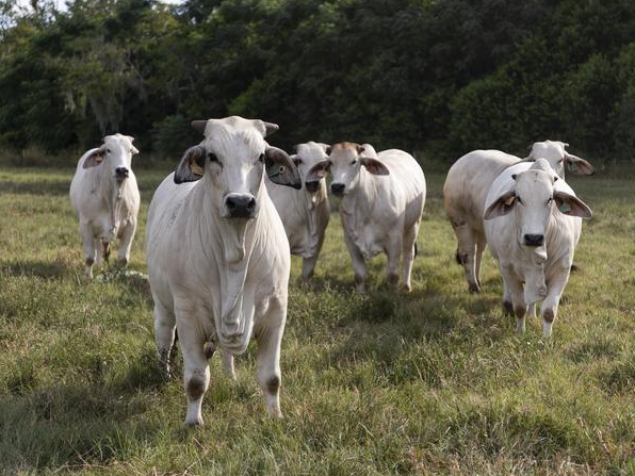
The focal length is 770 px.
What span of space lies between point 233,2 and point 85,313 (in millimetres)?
34084

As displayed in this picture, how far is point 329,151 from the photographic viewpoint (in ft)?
29.2

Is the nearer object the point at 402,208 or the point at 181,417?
the point at 181,417

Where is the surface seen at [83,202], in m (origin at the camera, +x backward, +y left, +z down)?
(-9.59, 2.87, -0.43)

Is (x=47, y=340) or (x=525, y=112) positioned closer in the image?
(x=47, y=340)

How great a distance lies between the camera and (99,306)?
261 inches

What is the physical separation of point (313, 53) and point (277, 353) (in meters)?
31.2

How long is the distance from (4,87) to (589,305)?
45583 mm

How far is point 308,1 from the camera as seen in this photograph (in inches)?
1404

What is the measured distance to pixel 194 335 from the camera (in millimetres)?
4400

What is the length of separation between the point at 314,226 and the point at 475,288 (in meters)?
1.99

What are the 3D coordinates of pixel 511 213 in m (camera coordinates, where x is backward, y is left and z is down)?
(-6.64, -1.68, -0.21)

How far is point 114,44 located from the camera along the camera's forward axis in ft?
131

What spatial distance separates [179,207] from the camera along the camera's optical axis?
16.1 feet

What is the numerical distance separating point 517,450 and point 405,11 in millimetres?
30214

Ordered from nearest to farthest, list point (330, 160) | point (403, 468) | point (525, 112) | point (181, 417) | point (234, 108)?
point (403, 468) → point (181, 417) → point (330, 160) → point (525, 112) → point (234, 108)

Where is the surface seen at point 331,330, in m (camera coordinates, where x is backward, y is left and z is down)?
(-6.48, -0.12, 0.78)

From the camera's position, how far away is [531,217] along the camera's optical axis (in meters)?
5.87

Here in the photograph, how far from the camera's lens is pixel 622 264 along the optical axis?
911 cm

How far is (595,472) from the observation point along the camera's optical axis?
3457 millimetres

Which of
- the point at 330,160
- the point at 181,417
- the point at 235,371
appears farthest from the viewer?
the point at 330,160

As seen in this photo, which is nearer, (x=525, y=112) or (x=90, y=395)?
(x=90, y=395)

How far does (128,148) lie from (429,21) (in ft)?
76.2
